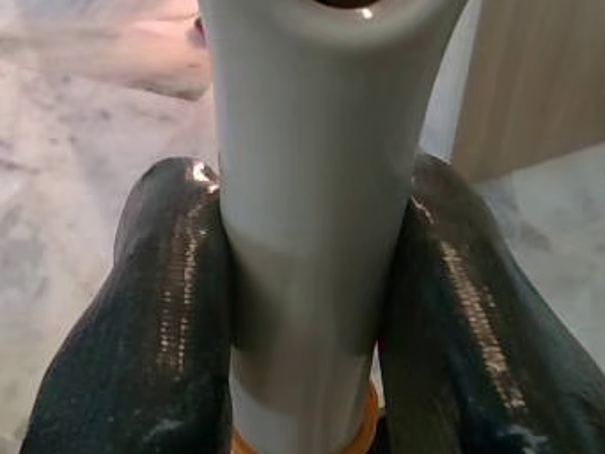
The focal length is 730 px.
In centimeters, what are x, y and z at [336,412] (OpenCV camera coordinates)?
(0.5, 2.6, 10.2)

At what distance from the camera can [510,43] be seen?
3.582ft

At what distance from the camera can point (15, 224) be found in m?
1.17

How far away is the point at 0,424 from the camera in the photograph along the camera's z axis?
0.91 m

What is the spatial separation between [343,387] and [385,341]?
0.01 m

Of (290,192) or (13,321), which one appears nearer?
(290,192)

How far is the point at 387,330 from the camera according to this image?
8.8cm

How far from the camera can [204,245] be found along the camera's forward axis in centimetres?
7.7

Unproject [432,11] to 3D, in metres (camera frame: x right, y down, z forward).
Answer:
(0.011, -0.019, 0.062)

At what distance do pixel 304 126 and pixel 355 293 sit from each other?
0.080 feet

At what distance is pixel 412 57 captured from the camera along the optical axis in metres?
0.06

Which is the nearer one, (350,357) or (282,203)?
(282,203)

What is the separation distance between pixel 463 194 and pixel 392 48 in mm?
33

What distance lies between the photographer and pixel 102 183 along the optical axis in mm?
1247

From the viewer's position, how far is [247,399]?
0.327ft

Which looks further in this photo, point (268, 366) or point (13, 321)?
point (13, 321)

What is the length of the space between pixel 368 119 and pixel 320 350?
3.5 cm
